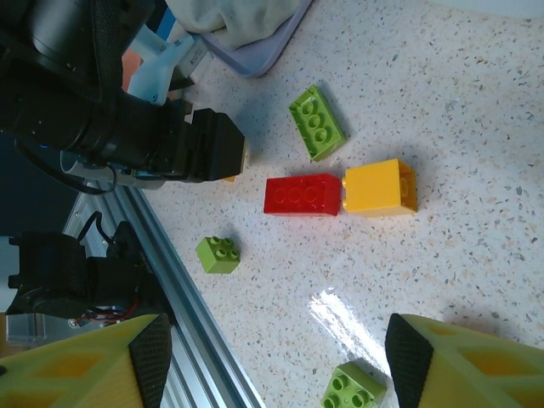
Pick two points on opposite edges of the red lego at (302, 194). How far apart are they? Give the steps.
Actual size ≈ 3.2 cm
Opposite edges: (302, 214), (303, 175)
Apparent size = sqrt((303 - 302)^2 + (214 - 175)^2) = 39 px
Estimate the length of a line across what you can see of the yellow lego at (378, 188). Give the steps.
Actual size ≈ 4.8 cm
Opposite edges: (345, 191), (415, 185)
Apparent size = sqrt((415 - 345)^2 + (191 - 185)^2) = 70 px
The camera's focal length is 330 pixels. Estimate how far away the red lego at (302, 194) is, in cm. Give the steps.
Depth = focal length * actual size / apparent size = 330 * 3.2 / 39 = 27.1 cm
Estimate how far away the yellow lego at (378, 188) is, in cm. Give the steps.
Depth = focal length * actual size / apparent size = 330 * 4.8 / 70 = 22.6 cm
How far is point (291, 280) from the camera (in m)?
0.292
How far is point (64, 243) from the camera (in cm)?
36.9
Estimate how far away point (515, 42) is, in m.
0.208
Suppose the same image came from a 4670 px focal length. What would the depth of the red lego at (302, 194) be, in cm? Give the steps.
Depth = focal length * actual size / apparent size = 4670 * 3.2 / 39 = 383.2 cm
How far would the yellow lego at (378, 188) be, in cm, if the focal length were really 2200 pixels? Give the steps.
Depth = focal length * actual size / apparent size = 2200 * 4.8 / 70 = 150.9 cm
